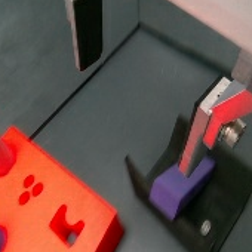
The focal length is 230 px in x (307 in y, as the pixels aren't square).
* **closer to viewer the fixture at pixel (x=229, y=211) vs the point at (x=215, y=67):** the fixture at pixel (x=229, y=211)
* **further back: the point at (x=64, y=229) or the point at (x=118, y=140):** the point at (x=118, y=140)
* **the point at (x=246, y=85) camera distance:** 0.094 m
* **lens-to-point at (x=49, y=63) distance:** 0.441 m
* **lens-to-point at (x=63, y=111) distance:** 0.448 m
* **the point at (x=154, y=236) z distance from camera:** 0.301 m
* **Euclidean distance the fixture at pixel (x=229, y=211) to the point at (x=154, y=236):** 0.097 m
